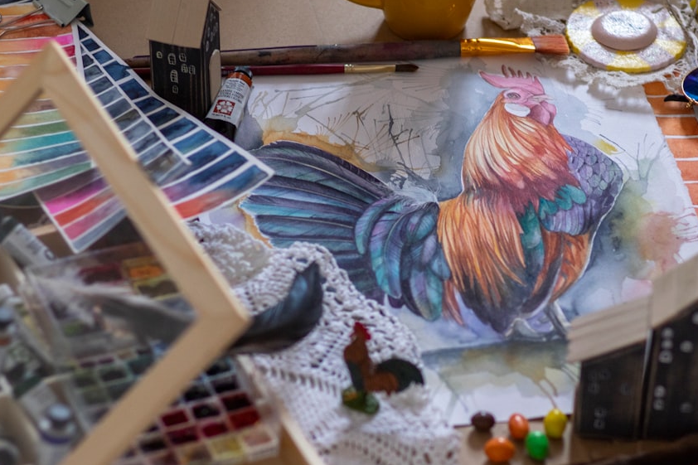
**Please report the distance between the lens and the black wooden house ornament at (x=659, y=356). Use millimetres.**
It's about 704mm away.

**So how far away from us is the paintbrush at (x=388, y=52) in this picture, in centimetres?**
The depth is 97.6cm.

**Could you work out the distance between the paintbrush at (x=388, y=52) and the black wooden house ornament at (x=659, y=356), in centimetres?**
It comes to 36.0cm.

